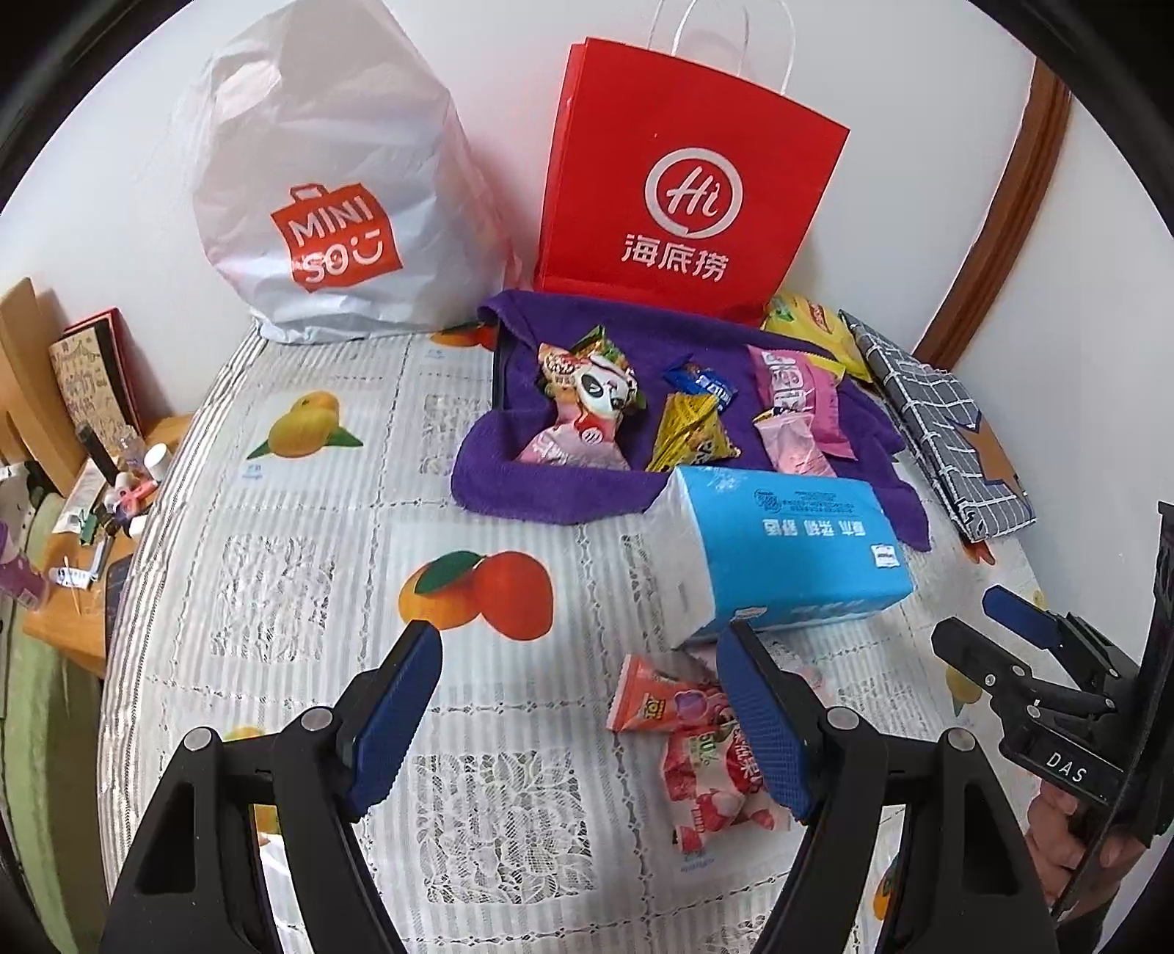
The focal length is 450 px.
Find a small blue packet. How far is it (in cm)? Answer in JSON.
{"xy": [687, 376], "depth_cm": 35.6}
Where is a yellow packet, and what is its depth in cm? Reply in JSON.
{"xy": [690, 435], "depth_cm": 28.0}
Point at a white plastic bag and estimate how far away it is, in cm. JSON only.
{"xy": [344, 203], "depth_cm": 22.9}
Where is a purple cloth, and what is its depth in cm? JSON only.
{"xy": [491, 481], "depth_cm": 24.7}
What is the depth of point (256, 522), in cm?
22.7
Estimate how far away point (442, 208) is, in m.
0.258
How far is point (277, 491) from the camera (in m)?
0.243
